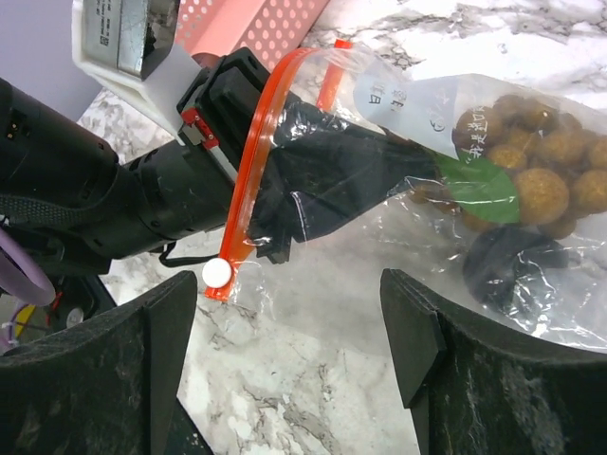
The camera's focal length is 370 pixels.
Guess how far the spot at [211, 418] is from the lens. 13.6 inches.
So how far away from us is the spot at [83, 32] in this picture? 5.5 inches.
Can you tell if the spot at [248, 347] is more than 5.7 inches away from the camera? Yes.
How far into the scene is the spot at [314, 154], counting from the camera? 6.9 inches.
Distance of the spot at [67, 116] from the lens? 26.5 inches.
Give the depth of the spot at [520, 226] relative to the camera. 7.1 inches.
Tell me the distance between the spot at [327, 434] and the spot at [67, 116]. 27.3 inches.
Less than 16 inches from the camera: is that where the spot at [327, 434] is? Yes.
